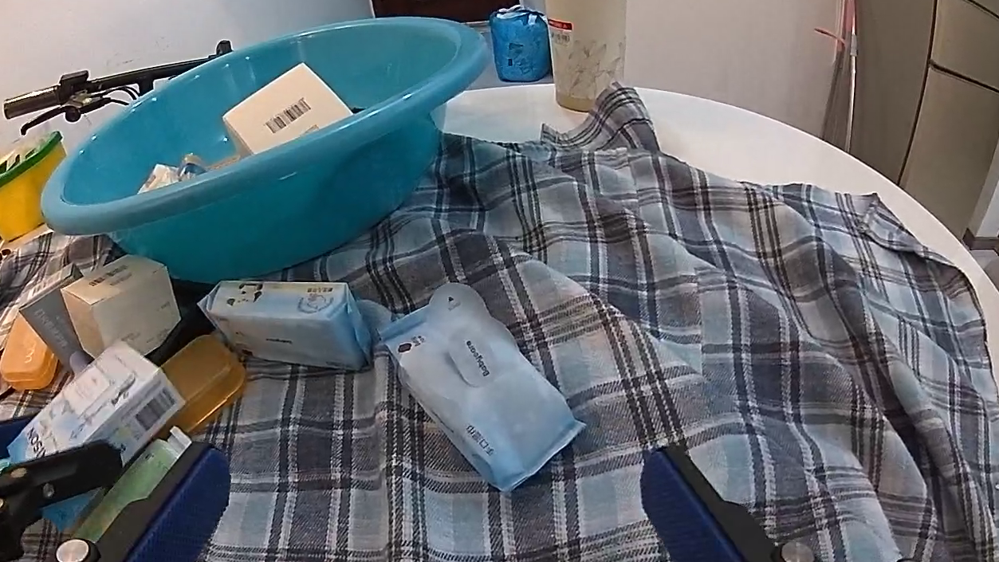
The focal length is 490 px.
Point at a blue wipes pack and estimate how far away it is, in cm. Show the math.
Pixel: (482, 388)
Opposite edges: (435, 418), (518, 348)
Size in pixels = √((518 − 435)² + (418 − 348)²) = 109 px
Physical size ≈ 4.1 cm
Depth = focal length × physical size ÷ size in pixels = 490 × 4.1 ÷ 109 = 18.4 cm
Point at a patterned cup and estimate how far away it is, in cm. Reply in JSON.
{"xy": [582, 21], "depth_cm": 35.4}
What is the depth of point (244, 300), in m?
0.223
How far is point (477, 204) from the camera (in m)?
0.320
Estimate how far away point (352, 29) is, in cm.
41.1
